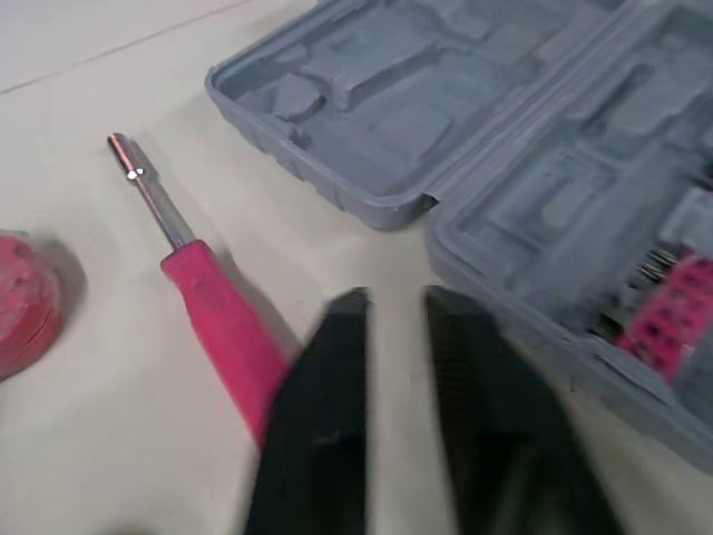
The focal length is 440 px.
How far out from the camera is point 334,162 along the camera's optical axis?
185 mm

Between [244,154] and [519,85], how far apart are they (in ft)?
0.432

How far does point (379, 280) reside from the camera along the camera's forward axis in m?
0.156

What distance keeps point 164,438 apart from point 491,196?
134 mm

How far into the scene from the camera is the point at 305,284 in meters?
0.158

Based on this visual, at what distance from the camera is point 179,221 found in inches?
6.98

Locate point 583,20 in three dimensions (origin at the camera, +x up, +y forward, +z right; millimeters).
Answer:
(127, 220, 116)

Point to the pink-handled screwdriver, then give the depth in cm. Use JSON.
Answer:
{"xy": [217, 323], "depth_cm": 13.4}

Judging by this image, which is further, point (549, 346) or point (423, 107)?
point (423, 107)

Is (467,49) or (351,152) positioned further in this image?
(467,49)

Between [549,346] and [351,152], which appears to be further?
[351,152]

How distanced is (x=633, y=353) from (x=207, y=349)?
122 mm

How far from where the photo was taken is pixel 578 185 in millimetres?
164

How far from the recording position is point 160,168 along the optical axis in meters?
0.195

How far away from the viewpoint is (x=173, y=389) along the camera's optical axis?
14.0 centimetres

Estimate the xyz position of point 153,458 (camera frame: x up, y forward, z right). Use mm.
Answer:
(-57, 128, -61)

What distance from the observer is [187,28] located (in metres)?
0.266

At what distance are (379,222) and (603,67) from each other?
4.77 inches
